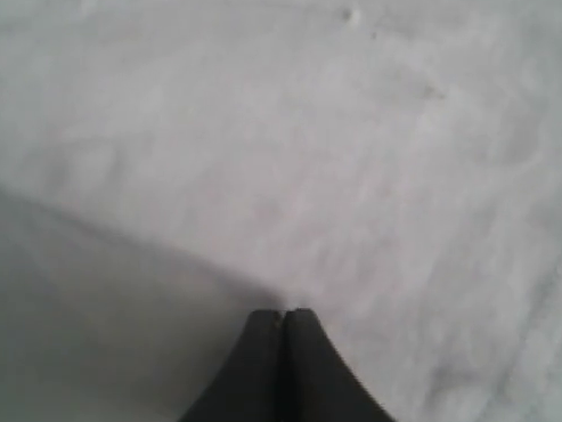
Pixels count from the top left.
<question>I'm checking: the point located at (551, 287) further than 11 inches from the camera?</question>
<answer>no</answer>
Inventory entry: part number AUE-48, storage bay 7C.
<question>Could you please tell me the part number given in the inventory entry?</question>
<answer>The part number is AUE-48.</answer>
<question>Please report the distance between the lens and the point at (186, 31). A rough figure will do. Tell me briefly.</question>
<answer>Looks like 5 inches.</answer>
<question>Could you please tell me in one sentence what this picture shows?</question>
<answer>It is a blurry view of a pale grey, uneven surface with a dark gripper tip pointing into the frame from the bottom.</answer>
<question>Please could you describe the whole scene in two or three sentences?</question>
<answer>A pale grey surface with soft mottling and a few small dark marks fills the view. A darker area lies in the lower left, bounded by a diagonal line, and a dark, pointed gripper tip enters from the bottom. The image is blurry, and no other distinct objects are plain to see.</answer>
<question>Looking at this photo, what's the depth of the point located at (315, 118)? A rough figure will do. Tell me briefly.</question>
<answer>Close to 5 inches.</answer>
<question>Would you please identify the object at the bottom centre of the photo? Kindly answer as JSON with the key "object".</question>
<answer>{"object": "dark gripper tip"}</answer>
